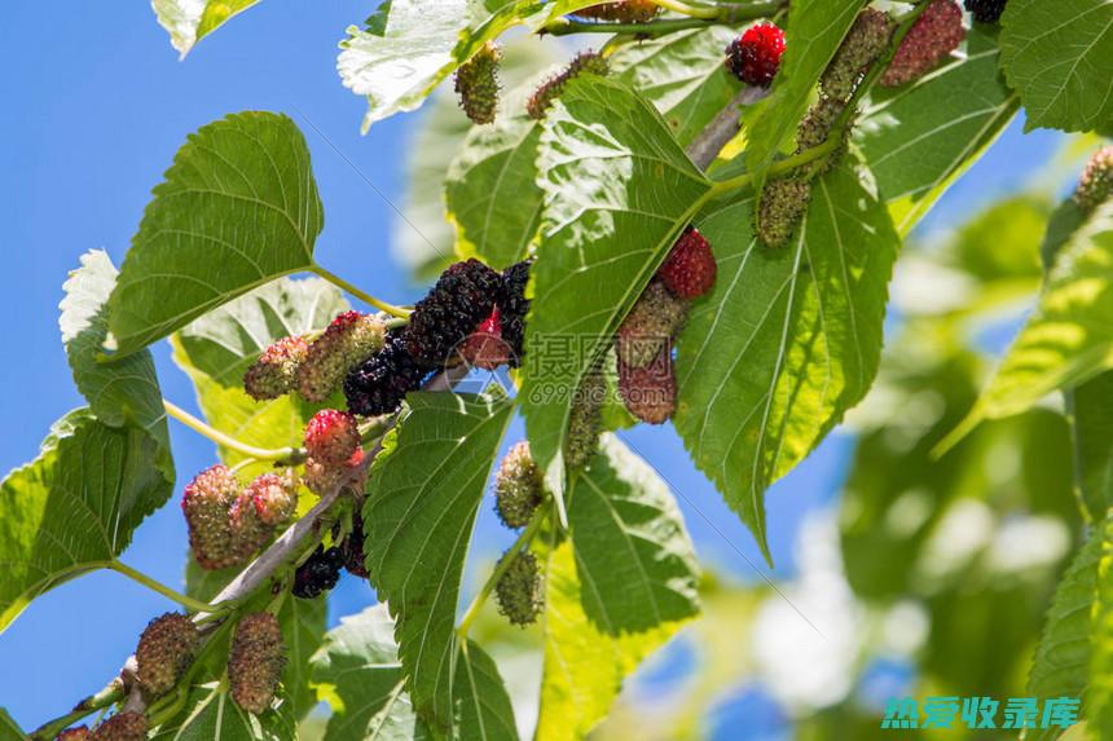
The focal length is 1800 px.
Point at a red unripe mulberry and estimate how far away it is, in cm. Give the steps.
Pixel: (211, 517)
Opposite edges: (210, 467), (214, 568)
Apparent size = sqrt((214 - 210)**2 + (568 - 467)**2) = 101 px
Real size ~ 2.2 cm
Depth = focal length * real size / apparent size = 1800 * 2.2 / 101 = 39.2 cm
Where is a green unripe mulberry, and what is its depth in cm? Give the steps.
Pixel: (255, 662)
Opposite edges: (250, 711), (260, 613)
Apparent size = sqrt((260 - 250)**2 + (711 - 613)**2) = 99 px
Real size ~ 2.0 cm
Depth = focal length * real size / apparent size = 1800 * 2.0 / 99 = 36.4 cm
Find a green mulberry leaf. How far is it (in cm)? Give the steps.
Pixel: (598, 242)
Opposite edges: (551, 486), (633, 95)
Apparent size = sqrt((633 - 551)**2 + (486 - 95)**2) = 400 px
Real size ~ 7.6 cm
Depth = focal length * real size / apparent size = 1800 * 7.6 / 400 = 34.2 cm
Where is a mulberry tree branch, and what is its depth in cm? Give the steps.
Pixel: (241, 582)
Opposite edges: (31, 737), (466, 373)
Apparent size = sqrt((466 - 31)**2 + (737 - 373)**2) = 567 px
Real size ~ 11.8 cm
Depth = focal length * real size / apparent size = 1800 * 11.8 / 567 = 37.5 cm
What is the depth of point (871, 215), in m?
0.382
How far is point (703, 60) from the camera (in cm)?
43.9
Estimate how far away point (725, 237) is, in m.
0.391
